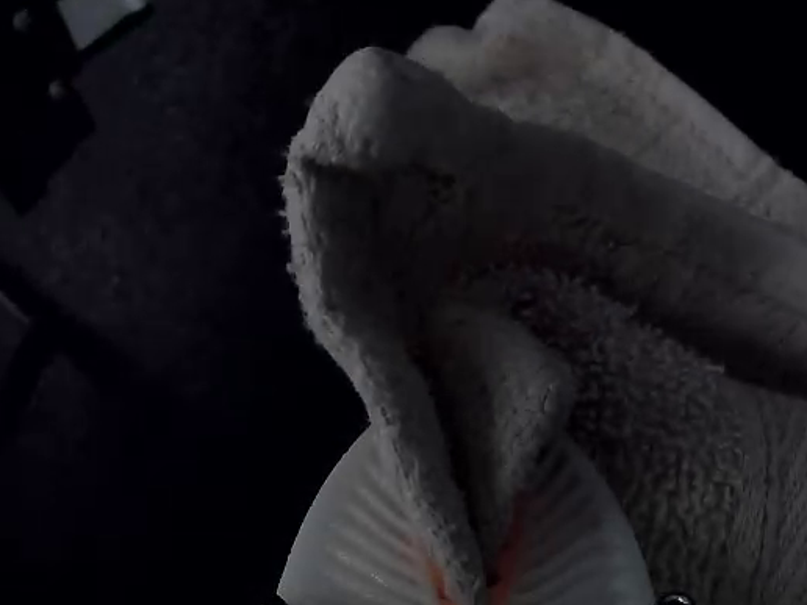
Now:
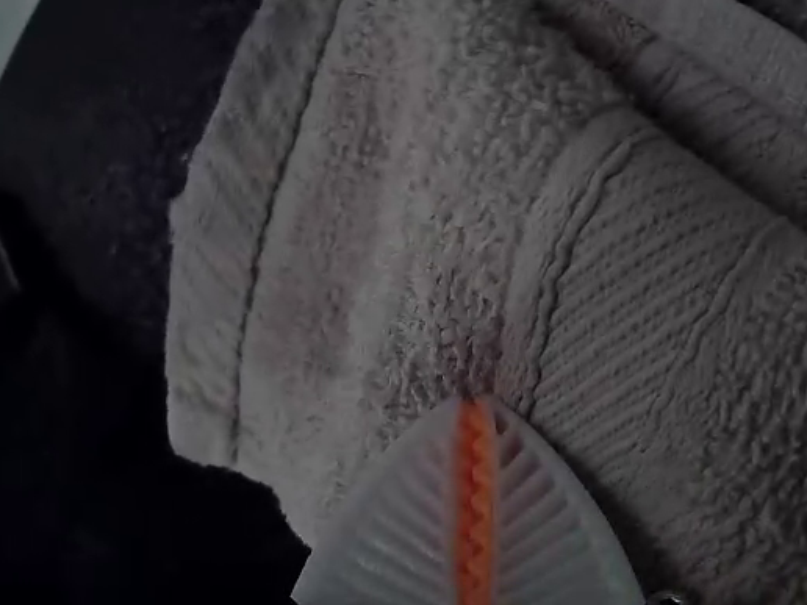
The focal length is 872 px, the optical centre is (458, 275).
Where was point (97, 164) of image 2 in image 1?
[86, 217]
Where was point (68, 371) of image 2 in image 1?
[81, 382]
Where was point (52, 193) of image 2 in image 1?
[41, 247]
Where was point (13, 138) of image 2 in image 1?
out of view
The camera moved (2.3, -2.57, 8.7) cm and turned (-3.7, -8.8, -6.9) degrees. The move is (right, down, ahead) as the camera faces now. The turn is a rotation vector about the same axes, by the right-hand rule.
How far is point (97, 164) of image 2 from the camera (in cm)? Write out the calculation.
In image 1: (86, 217)
Lens distortion: too large to triangulate
Depth ≈ 27.4 cm
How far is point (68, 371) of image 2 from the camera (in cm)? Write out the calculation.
In image 1: (81, 382)
Lens distortion: too large to triangulate
Depth ≈ 26.2 cm
